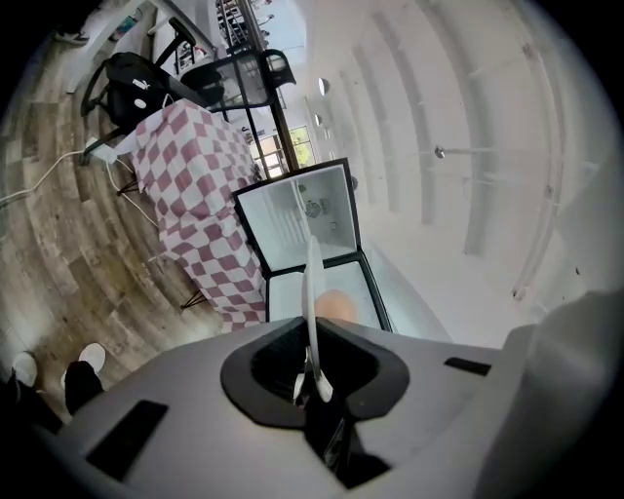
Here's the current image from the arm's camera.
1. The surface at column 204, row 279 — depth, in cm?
58.2 centimeters
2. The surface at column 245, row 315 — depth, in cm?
70.4 centimeters
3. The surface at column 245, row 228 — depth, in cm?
59.6 centimeters
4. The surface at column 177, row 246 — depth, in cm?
47.0 centimeters
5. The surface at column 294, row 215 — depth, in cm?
78.5 centimeters
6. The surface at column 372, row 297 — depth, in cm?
51.6 centimeters
